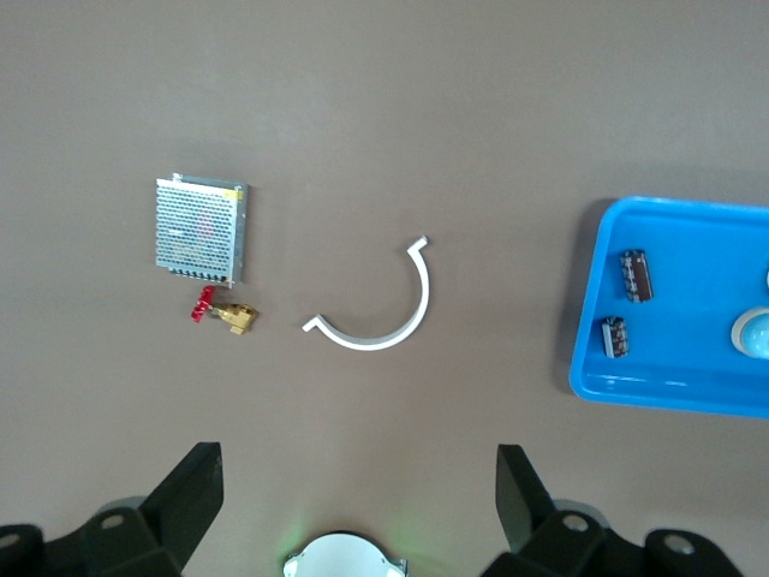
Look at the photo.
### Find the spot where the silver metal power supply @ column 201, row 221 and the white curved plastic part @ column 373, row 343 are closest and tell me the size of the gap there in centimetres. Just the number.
10.1

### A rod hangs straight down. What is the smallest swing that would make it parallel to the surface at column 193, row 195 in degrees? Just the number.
87

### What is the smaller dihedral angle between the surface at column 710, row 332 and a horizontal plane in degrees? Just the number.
0

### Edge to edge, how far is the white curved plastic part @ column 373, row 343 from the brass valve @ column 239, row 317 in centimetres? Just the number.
6.6

